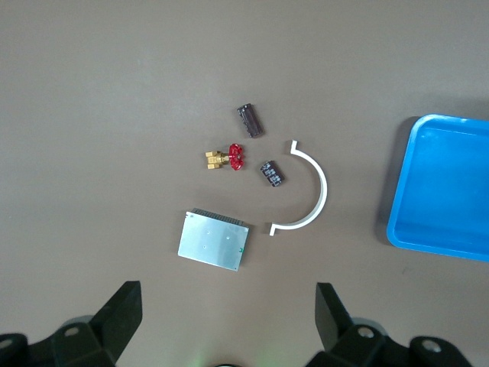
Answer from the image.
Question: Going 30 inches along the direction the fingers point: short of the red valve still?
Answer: No

